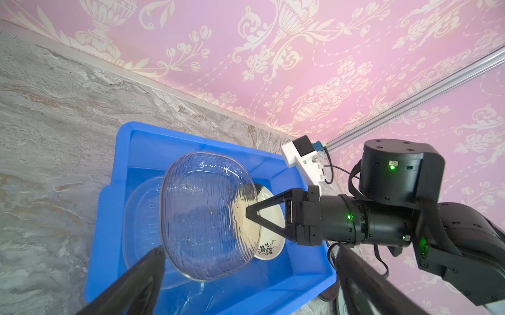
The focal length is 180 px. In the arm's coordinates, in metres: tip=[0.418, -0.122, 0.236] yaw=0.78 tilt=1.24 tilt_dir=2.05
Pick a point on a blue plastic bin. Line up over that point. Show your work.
Blue plastic bin: at (256, 284)
Spot straight below the gripper: (141, 282)
Offset right in the image ≈ 0.194 m
Offset up in the image ≈ 0.003 m
Image right, in the arm's axes = (cos(yaw), sin(yaw)) = (cos(0.78), sin(0.78)) = (0.711, 0.703)
Image up, in the arm's axes = (-sin(yaw), cos(yaw)) = (-0.703, 0.711)
Move = offset right * image right + offset up * image up = 0.194 * (0.711, 0.703) + 0.003 * (-0.703, 0.711) = (0.136, 0.139) m
New position = tip + move = (0.418, -0.122) + (0.136, 0.139) = (0.554, 0.017) m
Distance to move = sqrt(0.136^2 + 0.139^2) = 0.194 m
Lined up before the move (within 0.02 m)? 0.194 >= 0.02, so no
